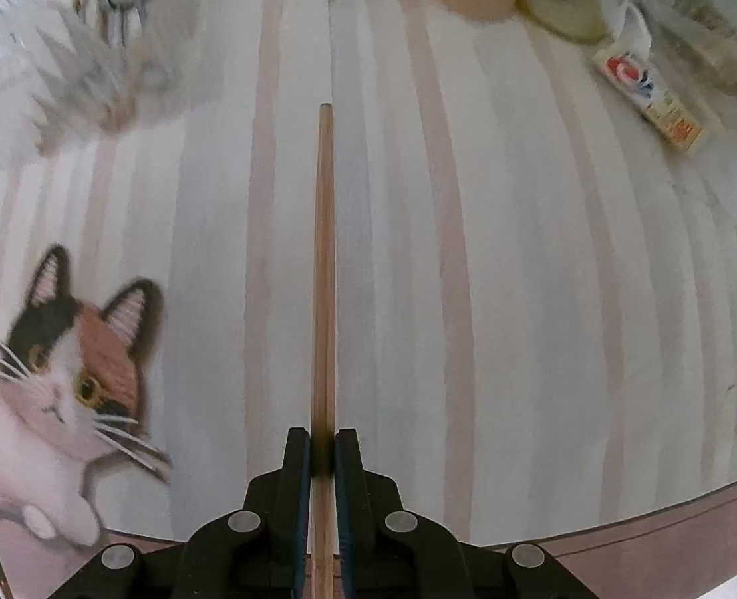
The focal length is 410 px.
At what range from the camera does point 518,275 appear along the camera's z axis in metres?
0.187

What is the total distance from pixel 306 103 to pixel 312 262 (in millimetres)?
92

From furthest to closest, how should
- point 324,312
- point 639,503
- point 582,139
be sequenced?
point 582,139 → point 639,503 → point 324,312

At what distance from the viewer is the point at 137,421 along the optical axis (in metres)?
0.167

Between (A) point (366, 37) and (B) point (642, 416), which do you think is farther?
(A) point (366, 37)

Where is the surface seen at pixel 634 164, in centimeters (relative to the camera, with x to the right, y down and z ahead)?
(16.4, -8.4, 20.1)

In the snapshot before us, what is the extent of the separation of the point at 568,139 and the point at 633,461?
178mm

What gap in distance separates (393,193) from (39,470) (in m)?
0.242

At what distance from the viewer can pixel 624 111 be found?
21.0 cm

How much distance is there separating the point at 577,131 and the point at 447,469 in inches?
7.86

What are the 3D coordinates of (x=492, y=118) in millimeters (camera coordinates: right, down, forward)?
(71, -101, 206)

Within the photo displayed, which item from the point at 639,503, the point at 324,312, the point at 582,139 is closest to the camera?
the point at 324,312

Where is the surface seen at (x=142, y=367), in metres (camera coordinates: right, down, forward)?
(-0.108, 0.032, 0.172)

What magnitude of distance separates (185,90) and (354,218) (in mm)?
134

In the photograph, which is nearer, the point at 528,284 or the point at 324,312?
the point at 324,312

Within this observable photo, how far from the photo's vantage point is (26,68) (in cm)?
21.1

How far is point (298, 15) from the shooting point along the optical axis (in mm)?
217

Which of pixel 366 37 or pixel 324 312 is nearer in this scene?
pixel 324 312

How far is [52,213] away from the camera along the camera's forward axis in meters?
0.188

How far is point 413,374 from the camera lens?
17.7 cm

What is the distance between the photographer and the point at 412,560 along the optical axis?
0.216 ft

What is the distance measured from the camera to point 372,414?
0.566 ft

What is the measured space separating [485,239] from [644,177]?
12.1 cm
